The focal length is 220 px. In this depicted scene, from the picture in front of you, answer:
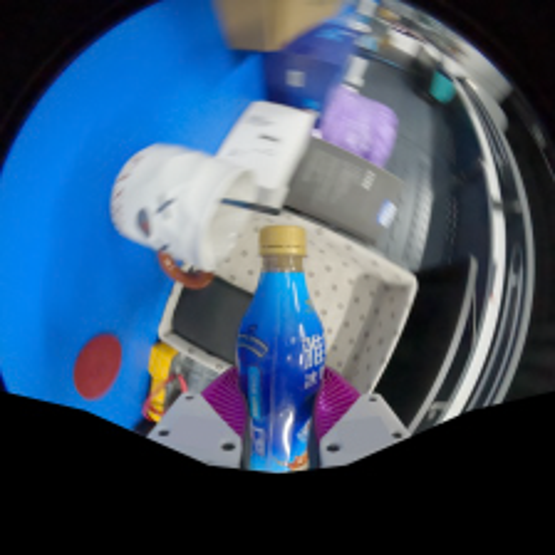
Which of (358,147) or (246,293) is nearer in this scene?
(246,293)

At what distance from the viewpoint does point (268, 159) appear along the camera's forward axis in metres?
0.247

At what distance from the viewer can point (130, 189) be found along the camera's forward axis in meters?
0.110

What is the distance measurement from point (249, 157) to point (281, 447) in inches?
11.61

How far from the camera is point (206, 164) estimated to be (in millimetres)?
120

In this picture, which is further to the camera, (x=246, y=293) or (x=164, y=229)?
(x=246, y=293)

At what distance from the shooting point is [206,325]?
0.292m

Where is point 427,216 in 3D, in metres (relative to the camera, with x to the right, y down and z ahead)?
(0.512, -0.205, 0.595)

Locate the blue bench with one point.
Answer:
(87, 224)

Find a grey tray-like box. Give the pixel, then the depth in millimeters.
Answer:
(335,310), 373 millimeters

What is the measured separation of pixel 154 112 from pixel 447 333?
0.484 m

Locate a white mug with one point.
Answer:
(179,199)

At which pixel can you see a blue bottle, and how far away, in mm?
(283,360), 97 mm

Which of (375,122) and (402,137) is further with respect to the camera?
(402,137)

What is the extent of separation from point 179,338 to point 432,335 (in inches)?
17.45

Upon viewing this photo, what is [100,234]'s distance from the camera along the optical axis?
12.3cm

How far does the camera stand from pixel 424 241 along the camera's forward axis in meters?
0.588

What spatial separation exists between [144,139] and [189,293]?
0.733 feet

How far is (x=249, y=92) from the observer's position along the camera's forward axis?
0.701 feet

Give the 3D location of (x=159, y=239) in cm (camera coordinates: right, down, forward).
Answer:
(-7.7, -2.4, 12.3)

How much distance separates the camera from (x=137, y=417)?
0.863 ft
